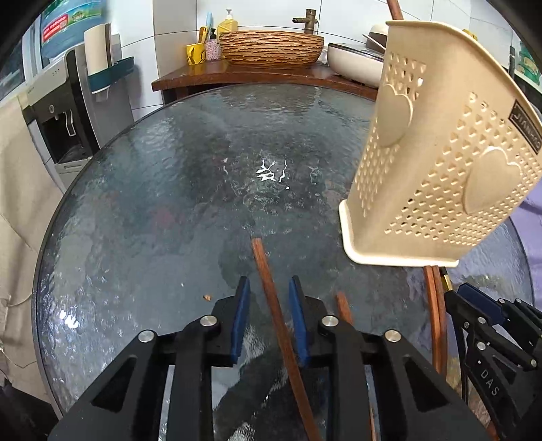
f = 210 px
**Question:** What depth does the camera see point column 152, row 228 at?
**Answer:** 15.4 centimetres

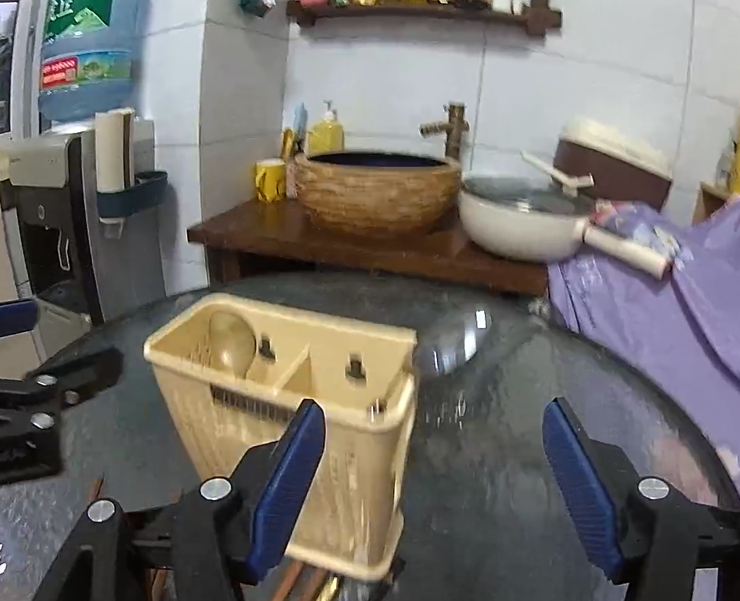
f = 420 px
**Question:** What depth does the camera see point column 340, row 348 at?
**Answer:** 24.1 centimetres

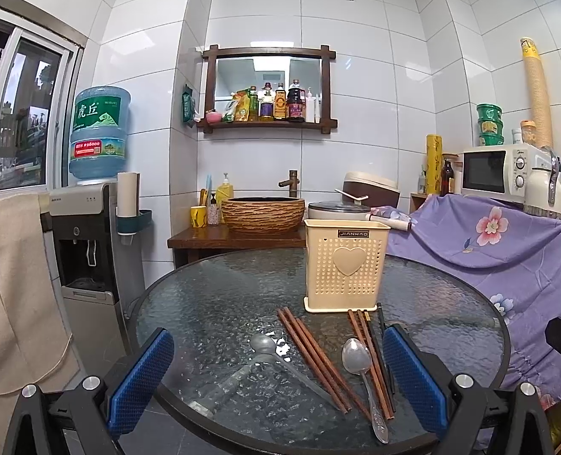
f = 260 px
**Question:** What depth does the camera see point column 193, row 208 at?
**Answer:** 129.2 centimetres

